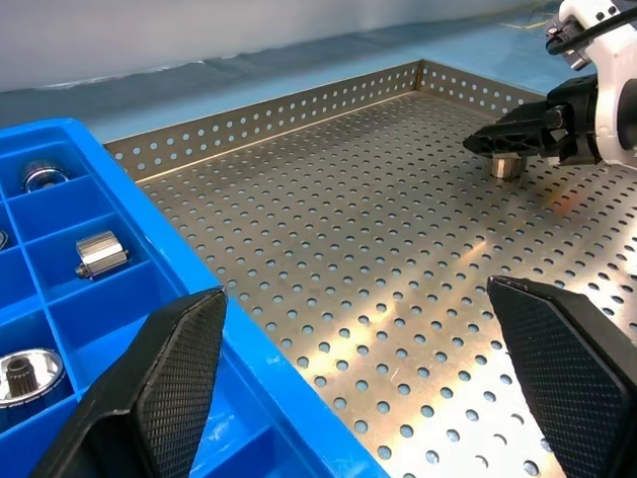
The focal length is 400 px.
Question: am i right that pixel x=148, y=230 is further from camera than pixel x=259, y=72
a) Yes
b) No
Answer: b

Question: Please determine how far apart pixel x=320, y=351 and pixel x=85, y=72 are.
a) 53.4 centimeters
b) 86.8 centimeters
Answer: a

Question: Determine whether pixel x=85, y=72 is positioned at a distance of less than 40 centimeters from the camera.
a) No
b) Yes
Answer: a

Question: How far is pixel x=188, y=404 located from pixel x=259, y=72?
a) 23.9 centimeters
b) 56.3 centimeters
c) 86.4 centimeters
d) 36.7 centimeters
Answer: b

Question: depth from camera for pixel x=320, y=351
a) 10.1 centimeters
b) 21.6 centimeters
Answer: b

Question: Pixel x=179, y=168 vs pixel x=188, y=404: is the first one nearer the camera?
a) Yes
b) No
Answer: b

